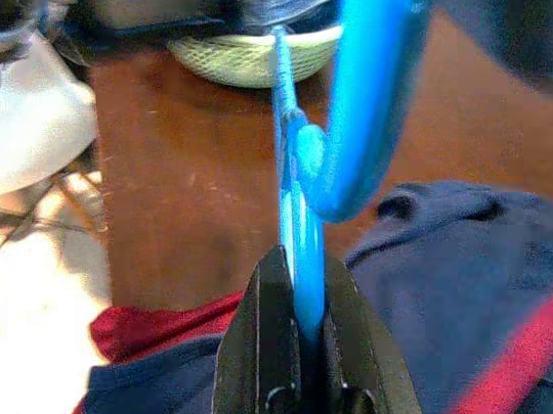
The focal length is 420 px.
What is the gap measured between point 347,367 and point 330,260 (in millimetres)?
27

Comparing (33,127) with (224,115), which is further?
(33,127)

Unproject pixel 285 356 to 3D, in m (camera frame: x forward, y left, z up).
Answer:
(0.068, -0.001, -0.024)

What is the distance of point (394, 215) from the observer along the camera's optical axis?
239mm

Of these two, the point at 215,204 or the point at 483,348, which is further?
the point at 215,204

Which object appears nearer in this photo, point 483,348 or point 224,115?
point 483,348

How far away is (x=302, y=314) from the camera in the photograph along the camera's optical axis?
7.6 cm

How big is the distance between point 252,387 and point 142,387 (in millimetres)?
187

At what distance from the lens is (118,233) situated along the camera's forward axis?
36.0cm

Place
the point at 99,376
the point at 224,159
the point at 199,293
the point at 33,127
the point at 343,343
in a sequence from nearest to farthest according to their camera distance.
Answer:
the point at 343,343 < the point at 99,376 < the point at 199,293 < the point at 224,159 < the point at 33,127

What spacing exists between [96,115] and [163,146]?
0.314 feet

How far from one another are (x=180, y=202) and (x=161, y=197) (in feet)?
0.066

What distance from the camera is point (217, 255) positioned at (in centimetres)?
35.5

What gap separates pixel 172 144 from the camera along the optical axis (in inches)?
17.27

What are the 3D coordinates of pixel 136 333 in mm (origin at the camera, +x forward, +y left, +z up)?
(276, 94, -85)

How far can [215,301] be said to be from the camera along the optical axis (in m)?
0.328

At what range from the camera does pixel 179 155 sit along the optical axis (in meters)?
0.428

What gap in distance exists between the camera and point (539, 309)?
19.7cm

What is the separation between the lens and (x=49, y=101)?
729 millimetres

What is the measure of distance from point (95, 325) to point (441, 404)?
232 mm

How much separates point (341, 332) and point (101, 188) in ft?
1.208

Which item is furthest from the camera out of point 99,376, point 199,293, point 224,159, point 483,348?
point 224,159

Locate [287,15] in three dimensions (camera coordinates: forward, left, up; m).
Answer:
(0.447, -0.011, 0.207)
